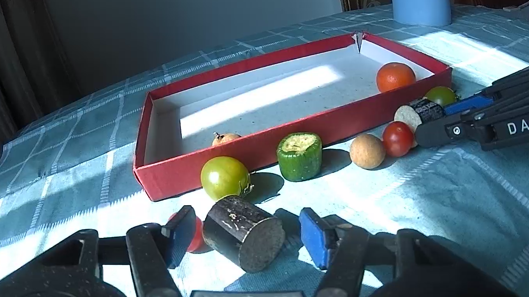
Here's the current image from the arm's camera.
<question>Does the green tomato at (224,175) appear to the left or to the right of the red tomato at (397,137) in the frame?</question>
<answer>Left</answer>
<question>To drag the dark cylindrical chunk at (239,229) across to the red box at (263,98), does it go up or down in the image?</question>
<answer>Up</answer>
<question>Toward the blue kettle: does the green tomato at (224,175) go closer to the camera or farther from the camera?</question>
<answer>Farther</answer>
<question>In the image, going from the blue kettle to the green tomato at (224,175), is the direction up or down?</question>
<answer>Down</answer>
<question>In the camera view, which way is the red box at (263,98) from the blue kettle: left or right?</question>
<answer>Left</answer>
<question>To reach the blue kettle in this image, which way should the red tomato at (397,137) go vertically?</question>
<answer>Up</answer>
<question>In the photo, does the red tomato at (397,137) lie right or left of the dark cylindrical chunk?</question>
<answer>Right</answer>
